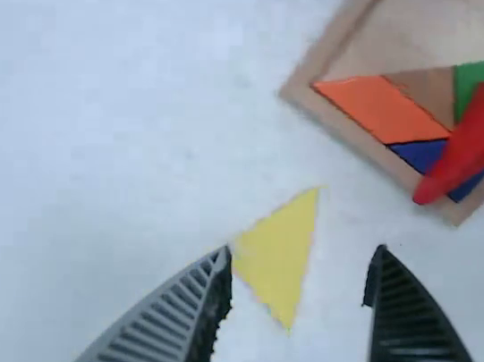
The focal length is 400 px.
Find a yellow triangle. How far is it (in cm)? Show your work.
Position in the image: (275, 256)
Edges: (233, 244), (307, 260)
Size in pixels = √((307 − 233)² + (260 − 244)²) = 76 px
True size ≈ 4.8 cm
Distance from the camera = focal length × true size / size in pixels = 400 × 4.8 / 76 = 25.3 cm
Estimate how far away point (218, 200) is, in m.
0.247
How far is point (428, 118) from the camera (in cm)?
21.6
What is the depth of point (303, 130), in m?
0.227
